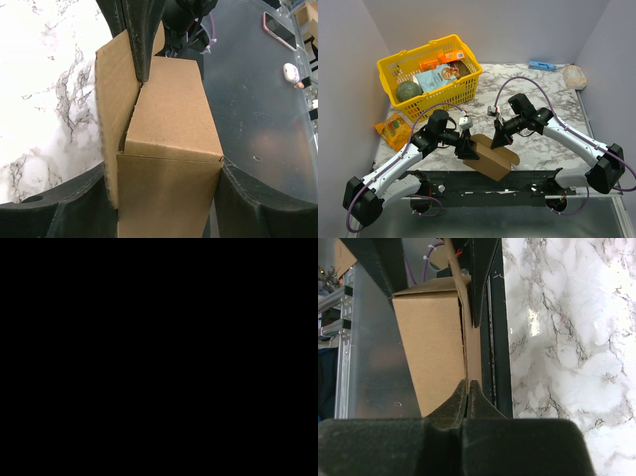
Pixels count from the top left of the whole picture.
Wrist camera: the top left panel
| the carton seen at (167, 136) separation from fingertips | 3.9 centimeters |
